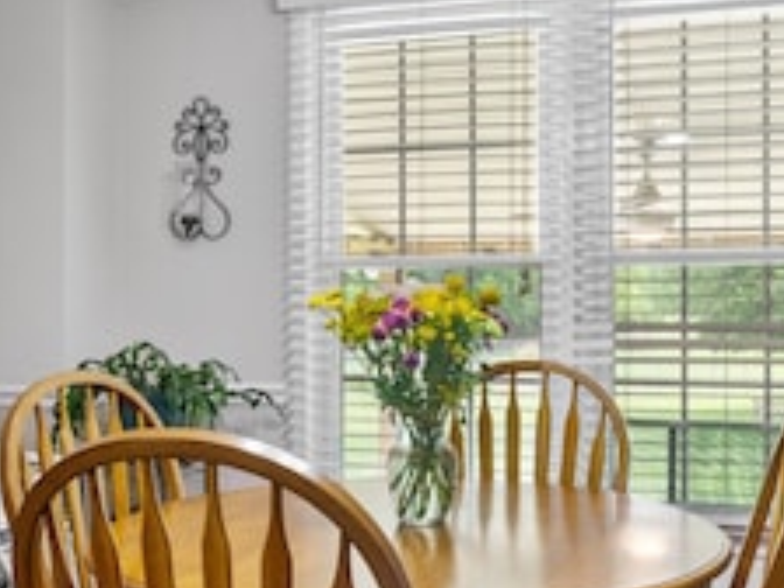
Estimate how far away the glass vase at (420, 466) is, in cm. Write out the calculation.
Endpoints: (414, 424), (414, 529)
True size ~ 18.7 cm
Size in the image = 529 - 424 = 105 px
Focal length ~ 1140 px
Distance from the camera = focal length * true size / size in the image = 1140 * 18.7 / 105 = 203.0 cm
